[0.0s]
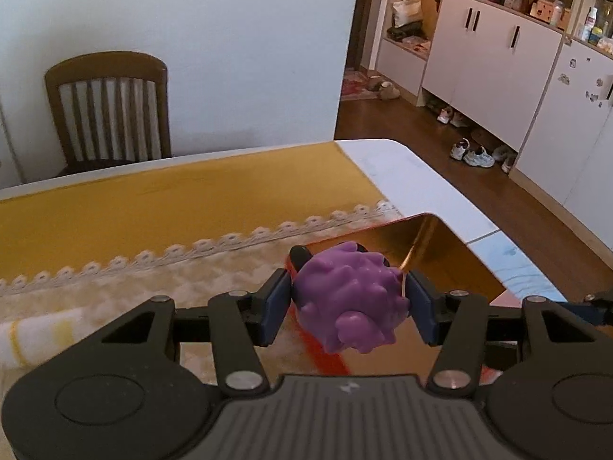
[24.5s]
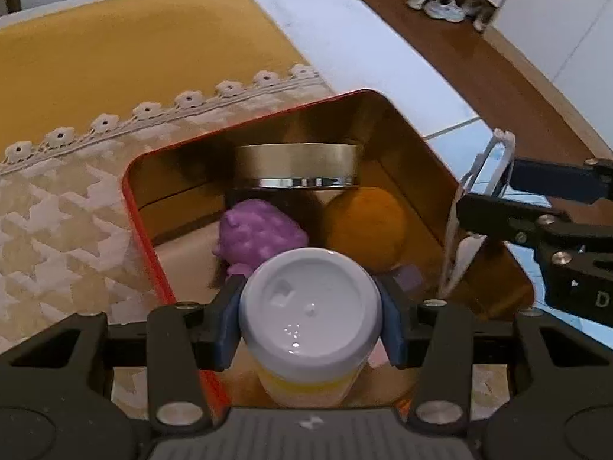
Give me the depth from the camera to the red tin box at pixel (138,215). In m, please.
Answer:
0.207m.
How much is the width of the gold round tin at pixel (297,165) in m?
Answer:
0.024m.
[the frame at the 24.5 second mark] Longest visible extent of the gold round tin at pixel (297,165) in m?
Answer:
0.069m.
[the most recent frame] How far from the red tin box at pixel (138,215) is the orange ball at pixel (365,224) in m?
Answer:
0.122m.
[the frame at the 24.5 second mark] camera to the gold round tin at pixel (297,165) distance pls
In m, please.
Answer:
0.236m.
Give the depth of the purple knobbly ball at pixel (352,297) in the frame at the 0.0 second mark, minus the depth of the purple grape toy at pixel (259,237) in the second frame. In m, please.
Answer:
-0.096m.
